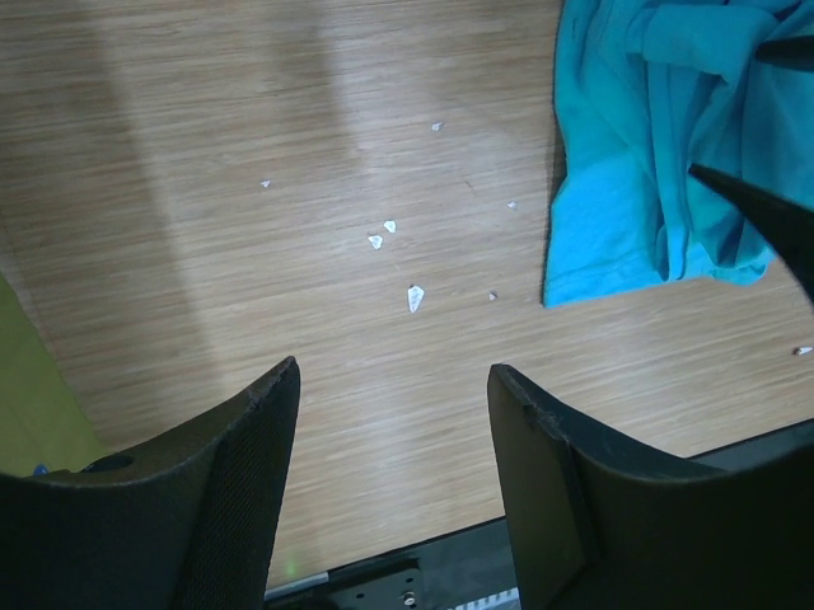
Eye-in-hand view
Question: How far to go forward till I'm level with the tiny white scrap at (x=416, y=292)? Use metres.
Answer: roughly 0.099 metres

